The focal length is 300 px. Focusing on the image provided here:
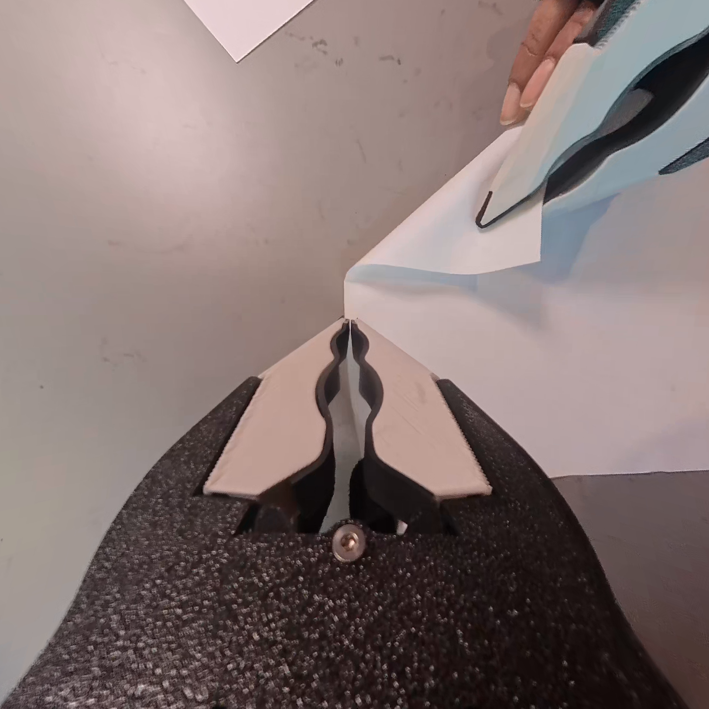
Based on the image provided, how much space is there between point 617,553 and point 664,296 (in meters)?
0.157

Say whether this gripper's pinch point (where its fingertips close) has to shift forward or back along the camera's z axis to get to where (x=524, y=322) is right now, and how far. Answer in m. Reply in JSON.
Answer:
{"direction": "forward", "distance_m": 0.019}

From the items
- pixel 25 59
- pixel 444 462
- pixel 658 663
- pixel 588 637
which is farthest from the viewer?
pixel 658 663

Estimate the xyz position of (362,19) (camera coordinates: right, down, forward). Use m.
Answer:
(0.004, -0.180, 0.160)

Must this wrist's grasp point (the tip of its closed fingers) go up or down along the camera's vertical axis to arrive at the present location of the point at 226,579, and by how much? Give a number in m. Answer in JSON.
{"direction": "down", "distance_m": 0.050}

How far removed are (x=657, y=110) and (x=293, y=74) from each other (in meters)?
0.164

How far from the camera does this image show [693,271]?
0.180 m

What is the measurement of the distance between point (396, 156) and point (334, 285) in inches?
3.12

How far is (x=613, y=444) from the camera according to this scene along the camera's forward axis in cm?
17.8

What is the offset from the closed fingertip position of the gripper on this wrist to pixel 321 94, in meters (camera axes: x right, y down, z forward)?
(-0.018, -0.125, 0.007)

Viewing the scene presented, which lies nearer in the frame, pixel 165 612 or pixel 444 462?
pixel 165 612

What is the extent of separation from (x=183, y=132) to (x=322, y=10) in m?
0.099

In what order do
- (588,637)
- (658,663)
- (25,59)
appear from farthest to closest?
(658,663) → (25,59) → (588,637)

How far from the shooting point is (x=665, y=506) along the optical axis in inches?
7.12

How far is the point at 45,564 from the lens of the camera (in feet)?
0.495

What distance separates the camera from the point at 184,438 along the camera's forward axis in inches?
3.03

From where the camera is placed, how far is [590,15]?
10.9 centimetres

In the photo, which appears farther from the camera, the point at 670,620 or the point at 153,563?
the point at 670,620

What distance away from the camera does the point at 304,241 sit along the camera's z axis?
0.160 meters

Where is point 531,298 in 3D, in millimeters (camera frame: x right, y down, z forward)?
(102, -32, 172)

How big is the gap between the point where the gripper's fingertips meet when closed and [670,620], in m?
0.263

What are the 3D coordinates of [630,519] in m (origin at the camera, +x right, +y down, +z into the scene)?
(0.166, 0.099, 0.179)

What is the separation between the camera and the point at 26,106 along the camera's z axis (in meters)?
0.146

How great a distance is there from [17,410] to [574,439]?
301mm

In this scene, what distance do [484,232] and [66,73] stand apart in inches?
8.83

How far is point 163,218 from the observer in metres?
0.154

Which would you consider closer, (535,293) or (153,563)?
(153,563)
